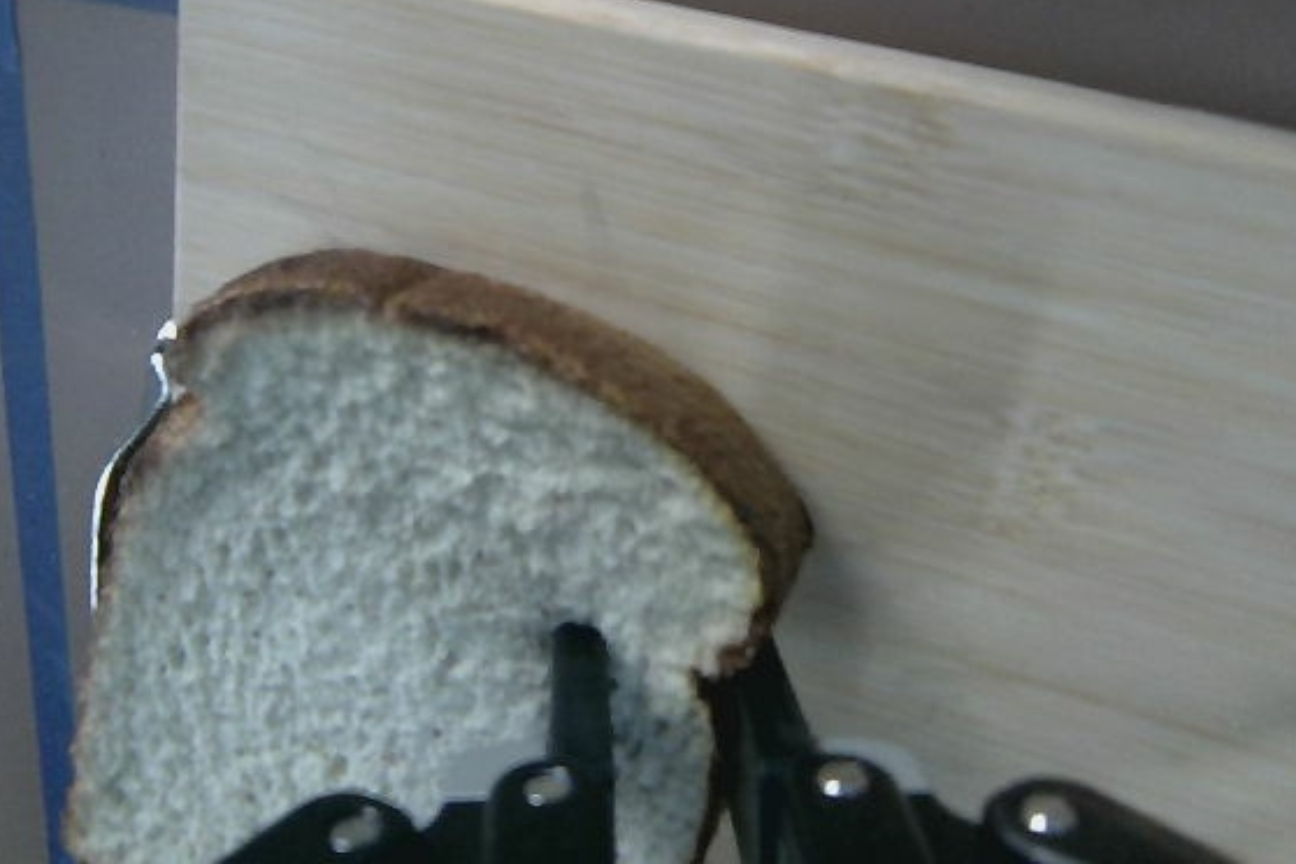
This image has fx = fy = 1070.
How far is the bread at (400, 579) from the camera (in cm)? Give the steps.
Actual span: about 9.5 cm
Endpoints: (109, 543), (766, 625)
Span in the image = sqrt((766 - 109)^2 + (625 - 543)^2) = 662 px
Distance from the camera = focal length * actual span / span in the image = 1070 * 9.5 / 662 = 15.4 cm
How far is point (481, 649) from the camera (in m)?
0.146
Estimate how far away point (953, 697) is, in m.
0.146
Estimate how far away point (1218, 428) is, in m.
0.125
